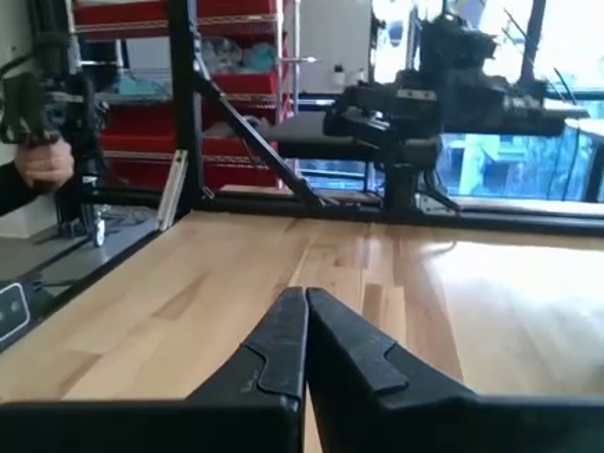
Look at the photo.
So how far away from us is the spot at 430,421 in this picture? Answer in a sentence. Its depth is about 4.4 centimeters.
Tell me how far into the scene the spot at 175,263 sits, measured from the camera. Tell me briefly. 57.8 centimeters, roughly.
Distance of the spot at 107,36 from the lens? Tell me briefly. 246.1 centimeters.
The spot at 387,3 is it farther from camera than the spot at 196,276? yes
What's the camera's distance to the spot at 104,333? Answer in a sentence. It's 42.4 centimeters away.
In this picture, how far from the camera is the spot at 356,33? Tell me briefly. Estimated at 284.8 centimeters.
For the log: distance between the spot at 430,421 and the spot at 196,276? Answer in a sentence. I get 52.7 centimeters.
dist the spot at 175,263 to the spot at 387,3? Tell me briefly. Roughly 292.1 centimeters in a straight line.
